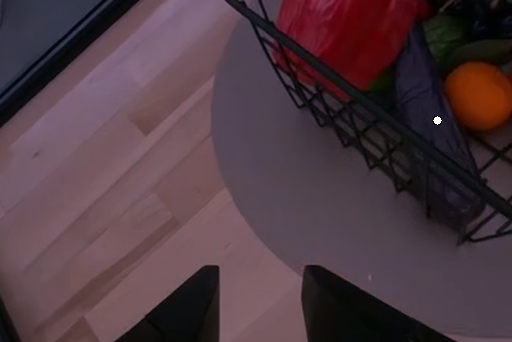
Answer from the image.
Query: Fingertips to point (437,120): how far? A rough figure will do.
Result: 19 cm
